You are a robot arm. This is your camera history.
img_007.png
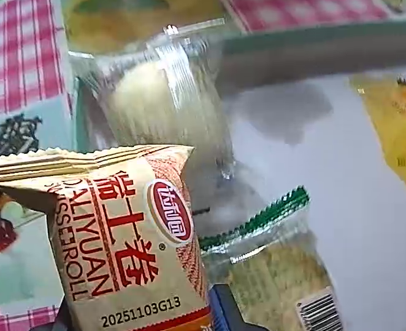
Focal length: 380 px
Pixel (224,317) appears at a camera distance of 0.098 meters.
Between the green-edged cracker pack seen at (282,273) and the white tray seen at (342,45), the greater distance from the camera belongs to the white tray.
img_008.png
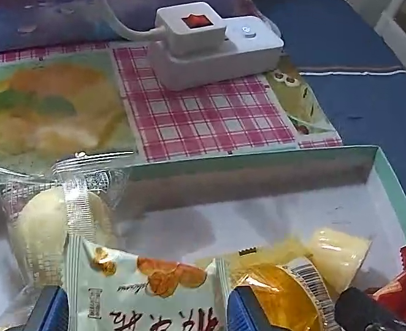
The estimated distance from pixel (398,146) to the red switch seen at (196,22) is 0.224 meters.
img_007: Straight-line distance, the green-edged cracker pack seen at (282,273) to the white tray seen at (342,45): 0.150 meters.
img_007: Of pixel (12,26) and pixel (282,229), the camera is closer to pixel (282,229).
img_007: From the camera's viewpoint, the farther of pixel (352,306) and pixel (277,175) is pixel (277,175).
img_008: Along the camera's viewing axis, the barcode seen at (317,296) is 0.184 meters out.
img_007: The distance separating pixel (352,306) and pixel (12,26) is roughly 0.297 meters.
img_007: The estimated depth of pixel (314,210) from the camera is 0.190 meters.
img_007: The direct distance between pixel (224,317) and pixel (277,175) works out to 0.111 meters.
